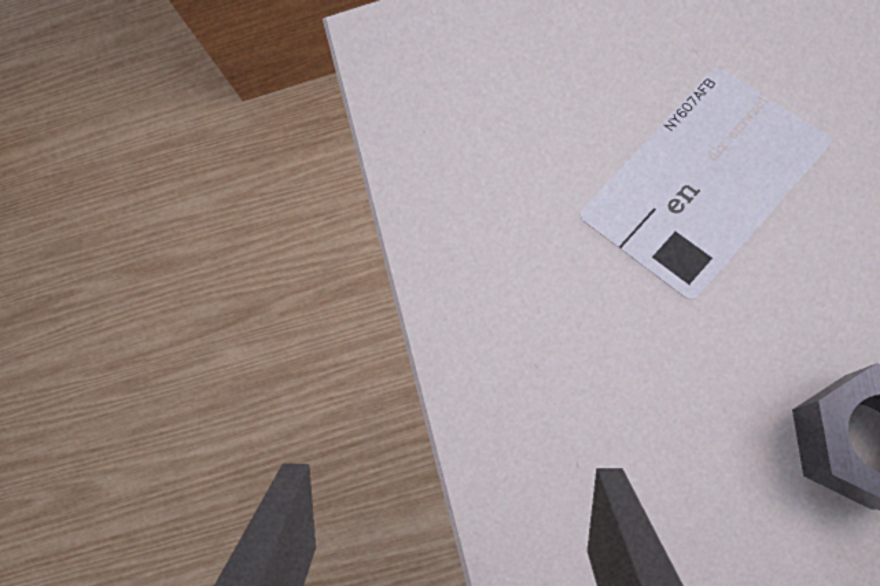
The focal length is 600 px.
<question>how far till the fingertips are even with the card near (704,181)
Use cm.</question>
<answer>12.2 cm ahead.</answer>
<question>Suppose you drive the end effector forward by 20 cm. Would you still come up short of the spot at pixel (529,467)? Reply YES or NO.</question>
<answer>NO</answer>
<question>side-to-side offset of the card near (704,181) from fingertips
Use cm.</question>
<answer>Just about 9.6 cm right.</answer>
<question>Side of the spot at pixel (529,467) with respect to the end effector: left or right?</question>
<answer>From what I can see, right.</answer>
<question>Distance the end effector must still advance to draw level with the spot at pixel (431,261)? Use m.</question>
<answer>Roughly 0.117 m.</answer>
